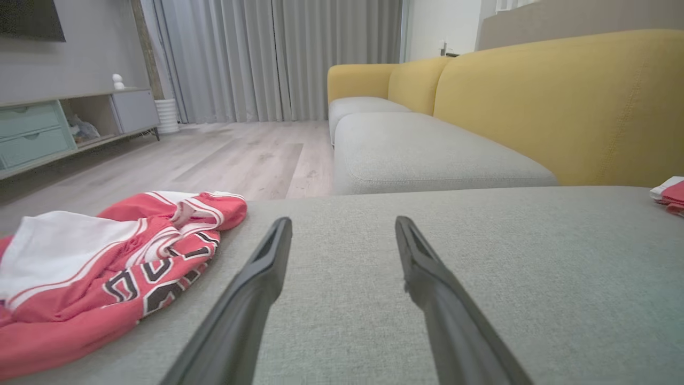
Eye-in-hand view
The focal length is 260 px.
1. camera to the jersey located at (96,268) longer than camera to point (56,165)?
Nope
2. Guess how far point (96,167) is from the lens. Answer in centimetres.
184.4 centimetres
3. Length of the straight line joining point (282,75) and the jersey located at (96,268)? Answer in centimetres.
359.5 centimetres
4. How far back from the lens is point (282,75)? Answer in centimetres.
335.9 centimetres
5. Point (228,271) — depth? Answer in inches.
10.4 inches
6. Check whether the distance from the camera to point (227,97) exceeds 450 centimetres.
Nope
